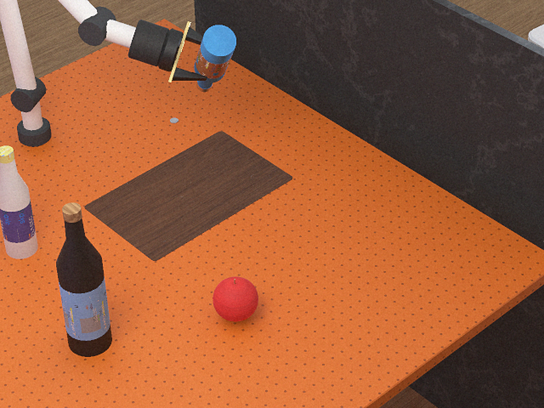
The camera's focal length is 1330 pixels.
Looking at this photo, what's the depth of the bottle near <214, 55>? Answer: About 7.8 feet.
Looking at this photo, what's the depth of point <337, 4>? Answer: About 9.1 feet.
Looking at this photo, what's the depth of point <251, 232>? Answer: About 8.3 feet.
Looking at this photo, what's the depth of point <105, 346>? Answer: About 7.5 feet.
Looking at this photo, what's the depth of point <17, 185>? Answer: About 7.8 feet.
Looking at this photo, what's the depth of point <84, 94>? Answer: About 9.5 feet.
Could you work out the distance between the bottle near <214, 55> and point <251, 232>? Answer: About 1.2 feet.
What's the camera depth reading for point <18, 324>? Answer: About 7.7 feet.
